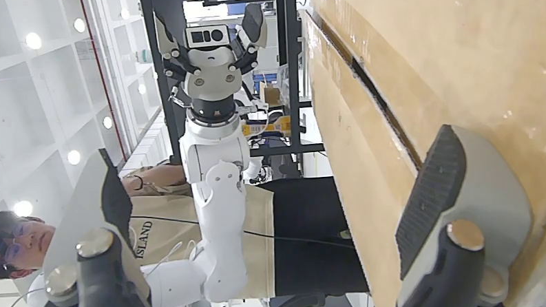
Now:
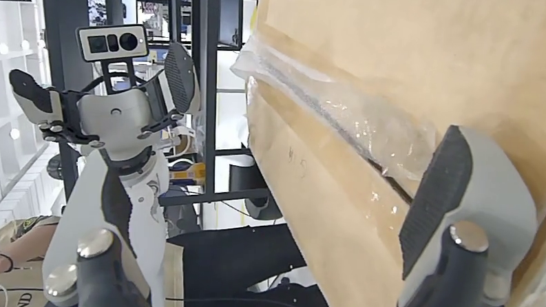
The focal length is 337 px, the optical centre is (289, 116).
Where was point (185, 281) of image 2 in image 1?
[275, 222]
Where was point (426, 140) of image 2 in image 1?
[434, 124]
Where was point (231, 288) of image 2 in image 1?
[318, 232]
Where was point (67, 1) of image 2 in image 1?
out of view
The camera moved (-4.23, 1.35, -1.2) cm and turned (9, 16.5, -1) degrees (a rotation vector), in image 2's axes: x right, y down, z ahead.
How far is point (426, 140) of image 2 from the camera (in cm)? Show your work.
Same point in image 1: (434, 124)
Lens distortion: small
Corrected for the turn = (434, 124) rotated by (-9, -16.5, 1) degrees = (330, 177)
Shift in x = 330 - 426 = -96 px
Pixels from centre = 330 - 289 = 41 px
Depth = (focal length * move right - pixels from centre * move ahead) / shift = (337 * (-4.23) - 41 * (-1.2)) / (-96) = (-1425.51 - (-49.2)) / (-96) = -1376.31 / (-96) = 14.3 cm
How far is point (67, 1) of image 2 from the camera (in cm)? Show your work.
Same point in image 1: out of view, so can't triangulate
Estimated depth ≈ 74.9 cm
